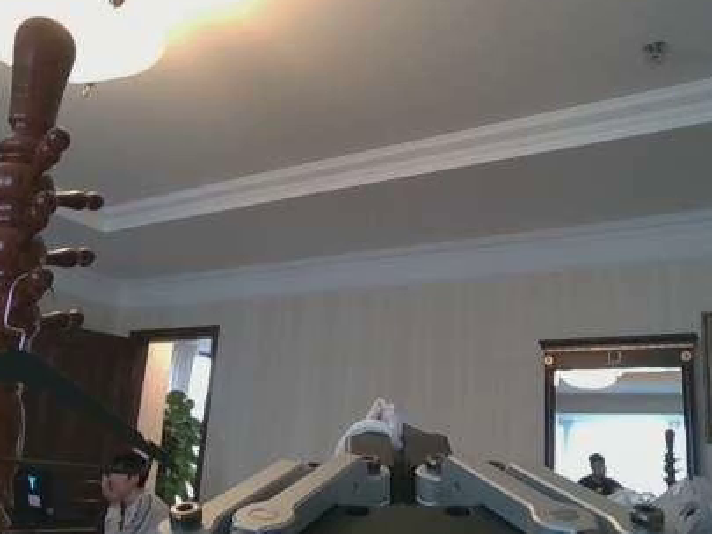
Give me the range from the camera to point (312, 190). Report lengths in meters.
3.46 meters
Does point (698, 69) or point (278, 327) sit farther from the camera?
point (278, 327)
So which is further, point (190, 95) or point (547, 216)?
point (547, 216)
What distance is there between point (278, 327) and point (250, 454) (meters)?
0.85 meters
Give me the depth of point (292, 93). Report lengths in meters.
2.84 meters
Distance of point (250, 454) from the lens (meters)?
4.49 meters
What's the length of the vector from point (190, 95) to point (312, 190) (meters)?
0.81 meters
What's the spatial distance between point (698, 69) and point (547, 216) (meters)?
1.21 meters
